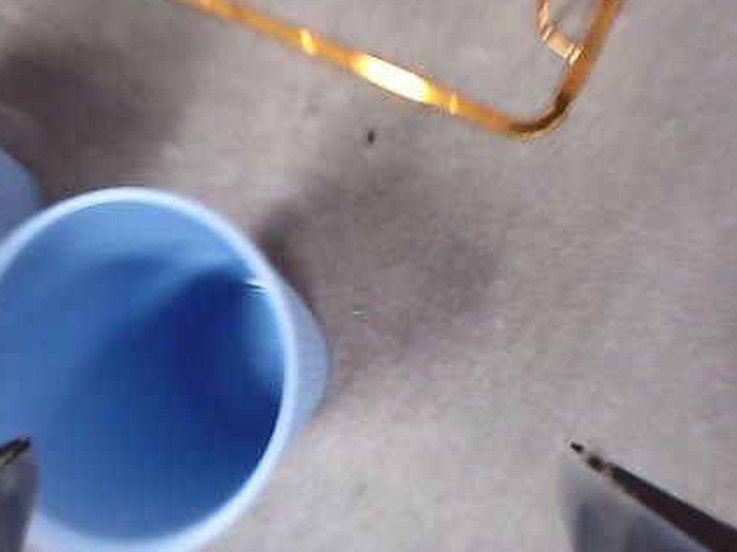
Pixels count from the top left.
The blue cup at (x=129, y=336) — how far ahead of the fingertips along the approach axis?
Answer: Approximately 11.4 cm
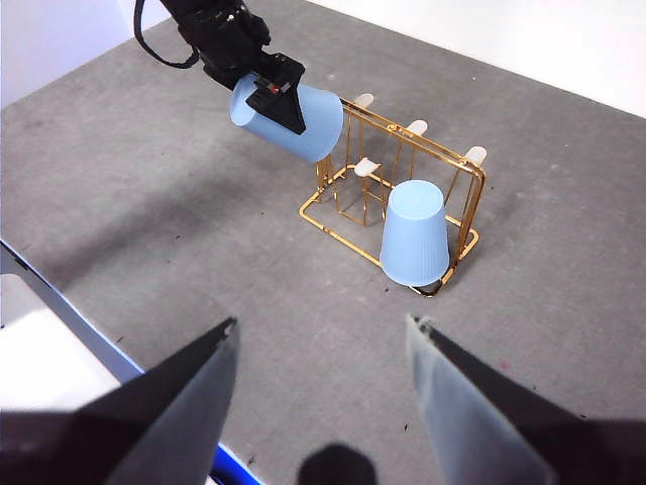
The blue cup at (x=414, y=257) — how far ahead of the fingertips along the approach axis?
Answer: Approximately 32.8 cm
